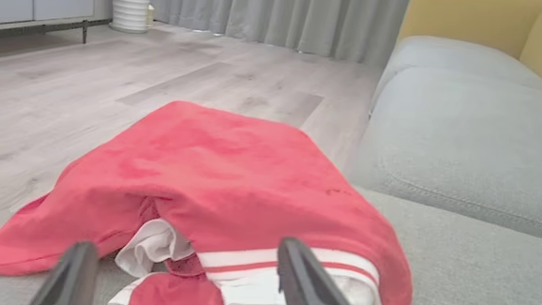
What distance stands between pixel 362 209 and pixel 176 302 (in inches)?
5.24

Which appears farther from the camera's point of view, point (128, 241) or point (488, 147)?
point (488, 147)

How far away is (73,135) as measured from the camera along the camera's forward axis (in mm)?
1432

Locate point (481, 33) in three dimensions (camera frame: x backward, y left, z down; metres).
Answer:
(-2.762, -1.099, -0.620)

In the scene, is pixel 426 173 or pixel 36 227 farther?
pixel 426 173

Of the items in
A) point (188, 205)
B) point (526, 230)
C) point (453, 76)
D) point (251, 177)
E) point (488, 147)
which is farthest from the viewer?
point (453, 76)

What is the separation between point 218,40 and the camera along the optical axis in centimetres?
369.4

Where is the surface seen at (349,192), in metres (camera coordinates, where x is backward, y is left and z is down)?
(-0.324, -0.052, 0.028)

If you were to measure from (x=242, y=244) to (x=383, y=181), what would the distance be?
478 mm

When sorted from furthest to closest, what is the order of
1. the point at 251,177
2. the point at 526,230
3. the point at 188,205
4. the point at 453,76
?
the point at 453,76
the point at 526,230
the point at 251,177
the point at 188,205

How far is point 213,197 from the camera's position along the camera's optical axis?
0.274m

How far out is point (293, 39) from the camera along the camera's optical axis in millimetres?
3897

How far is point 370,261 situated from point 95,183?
18.1cm

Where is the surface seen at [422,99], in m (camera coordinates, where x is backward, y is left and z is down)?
(-1.105, -0.325, -0.110)

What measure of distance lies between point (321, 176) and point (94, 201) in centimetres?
15.5

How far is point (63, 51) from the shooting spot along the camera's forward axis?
2501mm

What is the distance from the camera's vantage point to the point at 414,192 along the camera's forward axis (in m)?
0.684

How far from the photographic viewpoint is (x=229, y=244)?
0.886 ft

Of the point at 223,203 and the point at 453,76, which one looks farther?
the point at 453,76

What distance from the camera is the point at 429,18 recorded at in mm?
2856

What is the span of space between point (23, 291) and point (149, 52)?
2736 millimetres

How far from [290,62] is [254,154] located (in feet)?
10.133

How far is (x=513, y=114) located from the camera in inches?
41.67
